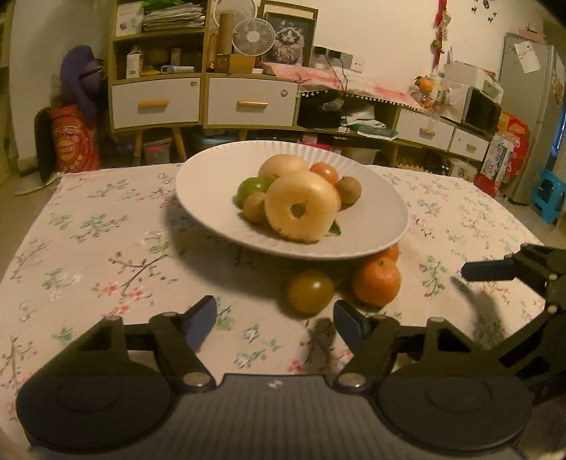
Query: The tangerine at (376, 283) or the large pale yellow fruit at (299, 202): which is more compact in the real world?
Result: The tangerine
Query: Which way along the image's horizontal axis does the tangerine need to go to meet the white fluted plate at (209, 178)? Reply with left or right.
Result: Left
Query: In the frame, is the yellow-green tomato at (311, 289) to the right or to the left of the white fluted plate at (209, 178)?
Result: Right
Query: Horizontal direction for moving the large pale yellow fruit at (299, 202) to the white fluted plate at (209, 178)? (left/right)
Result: Left
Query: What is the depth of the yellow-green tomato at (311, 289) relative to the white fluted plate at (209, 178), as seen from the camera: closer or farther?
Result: Closer
